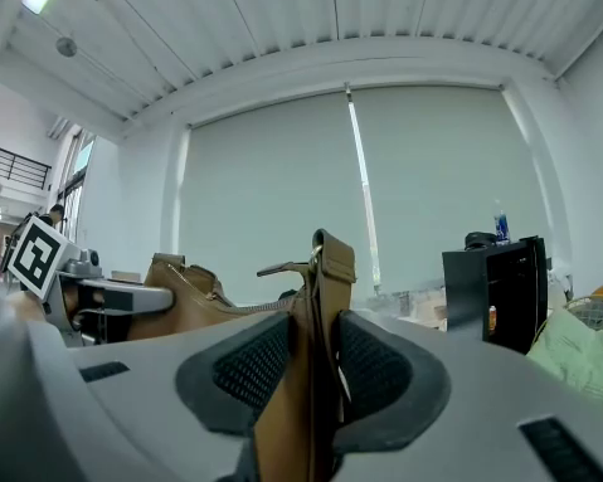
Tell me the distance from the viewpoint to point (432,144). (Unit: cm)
120.0 centimetres
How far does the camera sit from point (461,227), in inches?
44.7 inches
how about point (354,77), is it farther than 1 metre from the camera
yes
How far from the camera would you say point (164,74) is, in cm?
126.9 centimetres
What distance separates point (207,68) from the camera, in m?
1.329 metres
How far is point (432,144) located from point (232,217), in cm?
179.1 centimetres
